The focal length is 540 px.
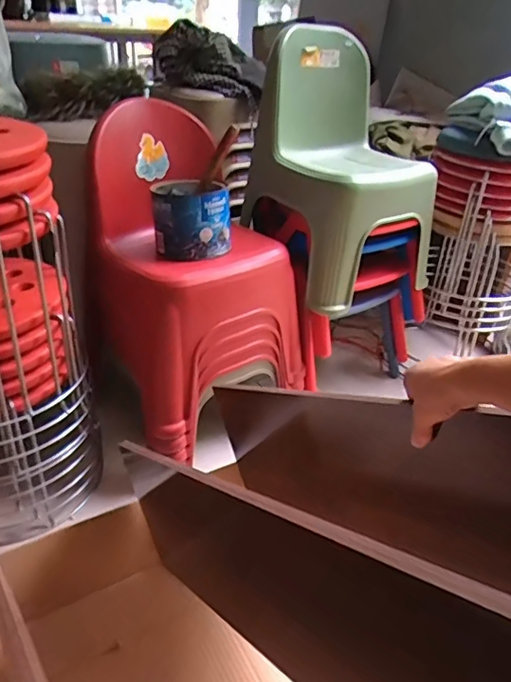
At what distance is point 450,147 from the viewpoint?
1.305m

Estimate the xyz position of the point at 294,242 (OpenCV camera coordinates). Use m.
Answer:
(0.092, -0.234, 1.270)

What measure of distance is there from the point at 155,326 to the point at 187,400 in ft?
0.540

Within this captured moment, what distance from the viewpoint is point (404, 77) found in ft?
5.850

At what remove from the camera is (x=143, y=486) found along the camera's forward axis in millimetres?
943

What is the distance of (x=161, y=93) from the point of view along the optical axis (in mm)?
1429

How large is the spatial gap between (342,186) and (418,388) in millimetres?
602

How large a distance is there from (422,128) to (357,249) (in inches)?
25.90

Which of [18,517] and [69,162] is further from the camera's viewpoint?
[69,162]

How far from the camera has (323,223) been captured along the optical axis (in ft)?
3.702

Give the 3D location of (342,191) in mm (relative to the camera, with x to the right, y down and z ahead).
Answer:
(173, -297, 1058)

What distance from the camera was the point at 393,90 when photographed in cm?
192.4

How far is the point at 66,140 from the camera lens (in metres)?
1.130

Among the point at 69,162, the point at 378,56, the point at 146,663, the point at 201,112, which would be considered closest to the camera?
the point at 146,663

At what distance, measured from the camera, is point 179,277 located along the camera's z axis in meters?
1.001

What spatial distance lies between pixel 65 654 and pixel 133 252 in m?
0.731

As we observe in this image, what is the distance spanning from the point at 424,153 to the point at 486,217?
1.202 feet

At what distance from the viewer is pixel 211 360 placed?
42.36 inches

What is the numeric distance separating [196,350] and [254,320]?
15.0 centimetres

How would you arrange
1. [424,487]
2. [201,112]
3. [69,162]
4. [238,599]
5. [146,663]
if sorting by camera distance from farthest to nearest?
1. [201,112]
2. [69,162]
3. [424,487]
4. [146,663]
5. [238,599]

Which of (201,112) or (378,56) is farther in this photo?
(378,56)

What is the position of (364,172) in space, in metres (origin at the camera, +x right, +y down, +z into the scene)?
(0.264, -0.409, 1.294)

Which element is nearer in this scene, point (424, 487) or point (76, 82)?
point (424, 487)
